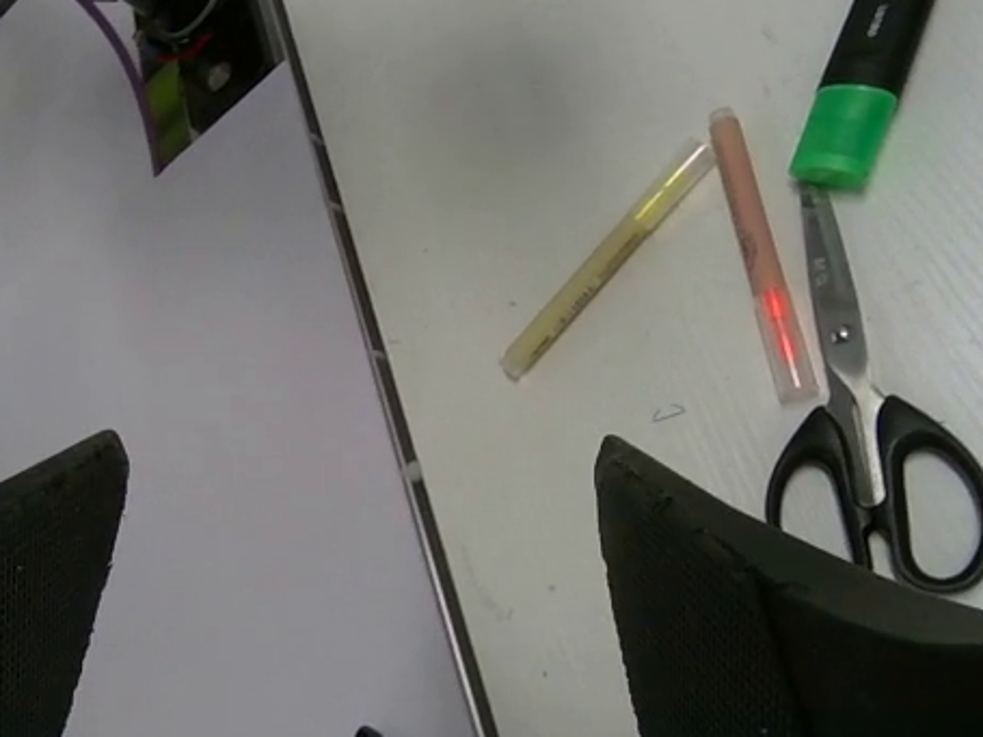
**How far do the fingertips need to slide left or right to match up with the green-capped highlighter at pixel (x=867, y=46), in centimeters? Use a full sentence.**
For the fingers to line up with the green-capped highlighter at pixel (x=867, y=46), the hand should shift 17.2 centimeters right.

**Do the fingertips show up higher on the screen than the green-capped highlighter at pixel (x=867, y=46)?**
No.

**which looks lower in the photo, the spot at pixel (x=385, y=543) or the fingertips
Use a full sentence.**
The spot at pixel (x=385, y=543) is lower in the photo.

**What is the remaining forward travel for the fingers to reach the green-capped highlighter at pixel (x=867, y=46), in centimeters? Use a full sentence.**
The approach depth from the fingertips to the green-capped highlighter at pixel (x=867, y=46) is about 19.3 centimeters.

